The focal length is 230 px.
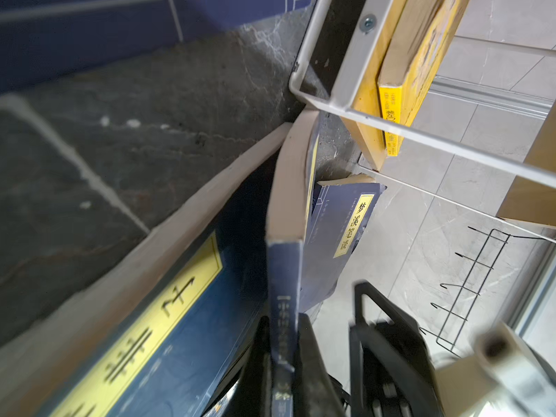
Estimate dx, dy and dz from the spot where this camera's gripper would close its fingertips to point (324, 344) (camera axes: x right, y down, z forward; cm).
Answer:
(16.6, 40.5, 75.3)

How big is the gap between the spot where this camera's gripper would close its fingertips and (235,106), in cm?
9.0

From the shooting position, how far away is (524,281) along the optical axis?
0.606 m

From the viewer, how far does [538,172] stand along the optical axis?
8.6 cm

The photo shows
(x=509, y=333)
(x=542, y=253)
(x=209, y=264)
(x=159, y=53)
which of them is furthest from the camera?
(x=542, y=253)

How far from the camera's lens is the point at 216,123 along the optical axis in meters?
0.094

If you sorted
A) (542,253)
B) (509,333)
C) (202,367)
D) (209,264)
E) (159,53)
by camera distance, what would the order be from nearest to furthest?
(159,53), (209,264), (202,367), (509,333), (542,253)

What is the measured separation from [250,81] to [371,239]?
76.2 cm

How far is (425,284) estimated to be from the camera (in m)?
0.705

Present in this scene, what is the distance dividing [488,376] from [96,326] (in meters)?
0.258

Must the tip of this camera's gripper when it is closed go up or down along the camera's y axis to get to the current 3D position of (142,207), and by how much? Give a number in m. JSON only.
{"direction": "up", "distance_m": 0.047}

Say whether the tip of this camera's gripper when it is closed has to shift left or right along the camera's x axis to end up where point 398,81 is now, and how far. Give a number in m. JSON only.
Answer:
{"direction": "right", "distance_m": 0.066}

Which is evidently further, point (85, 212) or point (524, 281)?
point (524, 281)

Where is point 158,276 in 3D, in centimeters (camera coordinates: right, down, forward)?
(-3.8, 2.0, 7.7)

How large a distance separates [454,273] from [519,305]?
15.3 centimetres

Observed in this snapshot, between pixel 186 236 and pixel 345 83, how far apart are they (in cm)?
9.8

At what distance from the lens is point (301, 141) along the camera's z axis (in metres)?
0.096

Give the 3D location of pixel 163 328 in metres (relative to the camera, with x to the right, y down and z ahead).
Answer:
(-0.044, 0.043, 0.094)

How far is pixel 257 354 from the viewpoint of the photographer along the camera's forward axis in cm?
7.5

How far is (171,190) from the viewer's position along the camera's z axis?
89 mm

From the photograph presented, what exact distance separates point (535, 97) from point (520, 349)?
28.91 inches

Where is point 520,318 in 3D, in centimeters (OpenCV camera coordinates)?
(62.5, 26.5, 59.5)

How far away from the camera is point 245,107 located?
104 mm

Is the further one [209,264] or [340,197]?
[340,197]

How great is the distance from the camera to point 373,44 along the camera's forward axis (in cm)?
10.5

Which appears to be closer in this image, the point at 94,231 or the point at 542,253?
the point at 94,231

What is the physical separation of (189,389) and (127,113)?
13.4 cm
